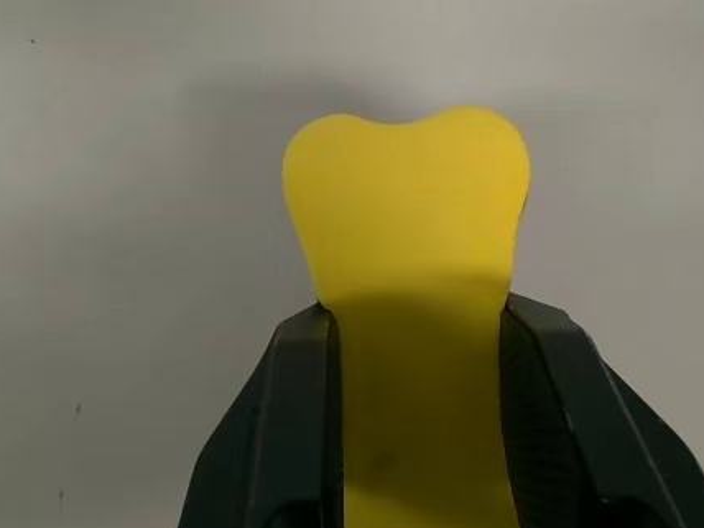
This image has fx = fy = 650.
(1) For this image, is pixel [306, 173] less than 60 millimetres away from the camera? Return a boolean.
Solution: false
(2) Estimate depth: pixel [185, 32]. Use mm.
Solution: 141 millimetres
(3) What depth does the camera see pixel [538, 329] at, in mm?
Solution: 80 millimetres
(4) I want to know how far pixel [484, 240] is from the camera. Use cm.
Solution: 9.0 centimetres
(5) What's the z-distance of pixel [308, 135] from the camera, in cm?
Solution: 9.0 centimetres
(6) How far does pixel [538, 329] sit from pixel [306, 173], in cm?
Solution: 3.7 centimetres
